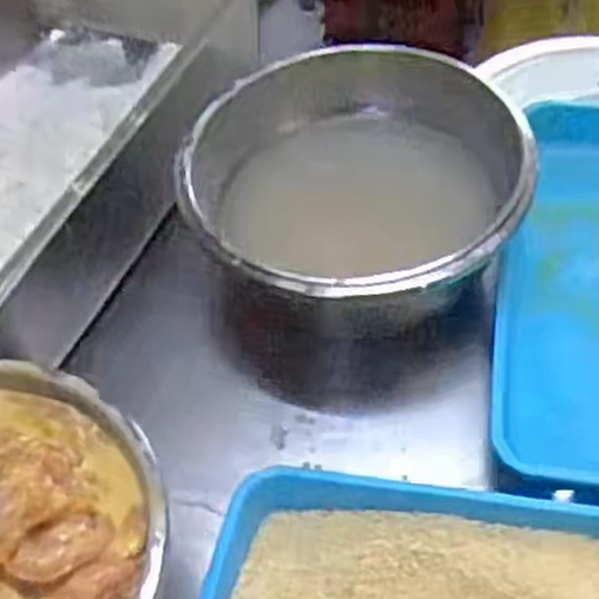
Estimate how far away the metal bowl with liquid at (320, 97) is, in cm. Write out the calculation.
Edge pixels: (173, 178), (536, 178)
True span ≈ 30.9 cm
Span in the image = 536 - 173 = 363 px
Focal length ≈ 870 px
Distance = focal length * true span / span in the image = 870 * 30.9 / 363 = 74.1 cm
